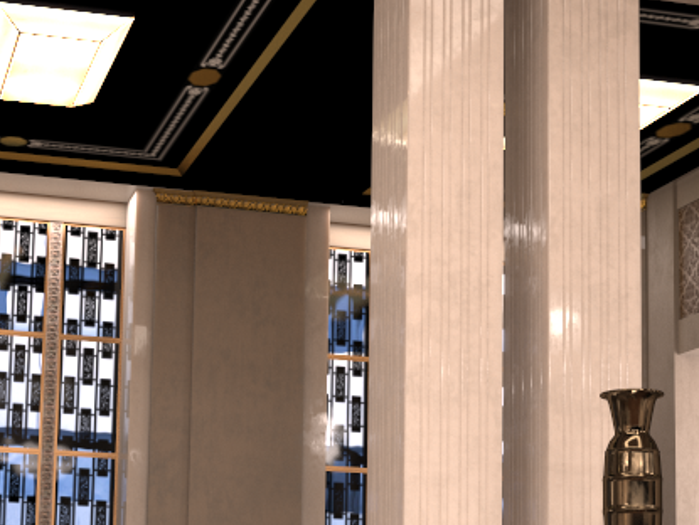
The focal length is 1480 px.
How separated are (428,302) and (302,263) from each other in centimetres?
712

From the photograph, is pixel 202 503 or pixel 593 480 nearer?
pixel 593 480

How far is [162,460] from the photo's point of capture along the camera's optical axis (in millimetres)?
16151

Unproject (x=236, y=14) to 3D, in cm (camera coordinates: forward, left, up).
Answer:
(1286, 96, 206)

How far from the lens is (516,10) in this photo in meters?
11.5

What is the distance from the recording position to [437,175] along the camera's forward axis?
10.4m

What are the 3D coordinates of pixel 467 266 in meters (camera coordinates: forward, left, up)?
(10.35, -0.79, -0.04)

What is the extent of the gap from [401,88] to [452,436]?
96.5 inches

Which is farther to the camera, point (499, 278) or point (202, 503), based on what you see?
point (202, 503)

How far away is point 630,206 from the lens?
10.9m

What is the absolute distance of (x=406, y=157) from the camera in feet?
34.2

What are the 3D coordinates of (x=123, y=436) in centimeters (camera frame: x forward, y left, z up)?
(1639, 250, -193)

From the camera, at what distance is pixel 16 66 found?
43.7 feet

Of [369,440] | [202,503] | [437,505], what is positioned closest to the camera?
[437,505]

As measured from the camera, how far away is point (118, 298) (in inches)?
672

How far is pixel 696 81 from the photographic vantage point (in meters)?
14.5

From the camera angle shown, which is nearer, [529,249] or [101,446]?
[529,249]

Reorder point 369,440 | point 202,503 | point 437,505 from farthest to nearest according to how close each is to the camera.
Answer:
point 202,503
point 369,440
point 437,505

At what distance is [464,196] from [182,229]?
22.8 feet

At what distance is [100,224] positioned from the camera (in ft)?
56.4

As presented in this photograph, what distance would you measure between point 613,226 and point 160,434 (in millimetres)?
6985

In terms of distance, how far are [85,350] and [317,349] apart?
2661mm

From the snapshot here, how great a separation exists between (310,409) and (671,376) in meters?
3.88
